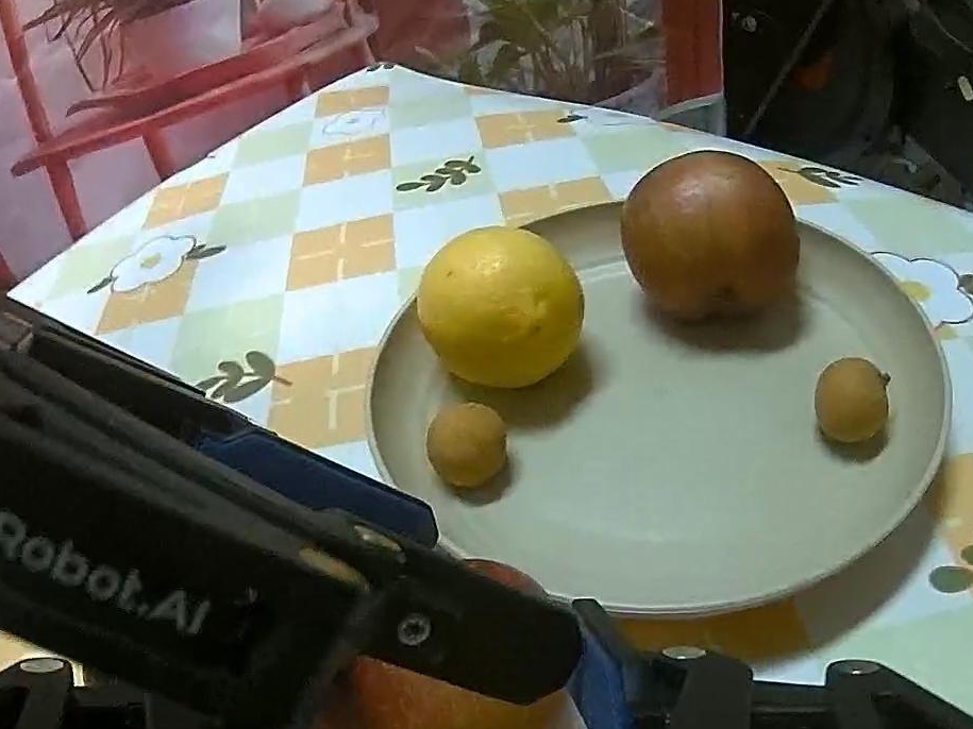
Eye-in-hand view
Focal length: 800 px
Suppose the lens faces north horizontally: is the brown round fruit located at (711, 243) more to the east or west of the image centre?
east
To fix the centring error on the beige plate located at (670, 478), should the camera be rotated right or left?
right
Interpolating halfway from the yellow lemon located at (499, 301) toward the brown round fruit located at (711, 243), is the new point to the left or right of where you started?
right
